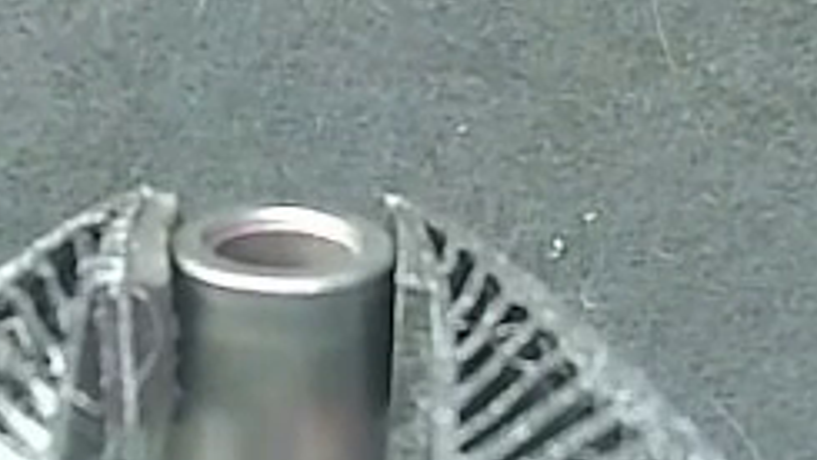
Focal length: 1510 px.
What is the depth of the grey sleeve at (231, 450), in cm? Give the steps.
Actual size ≈ 2.0 cm
Opposite edges: (146, 446), (385, 458)
Size in pixels = √((385 - 146)² + (458 - 446)²) = 239 px
Depth = focal length · actual size / size in pixels = 1510 · 2.0 / 239 = 12.6 cm
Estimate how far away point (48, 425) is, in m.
0.102
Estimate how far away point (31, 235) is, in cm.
21.2
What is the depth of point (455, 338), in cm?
11.5
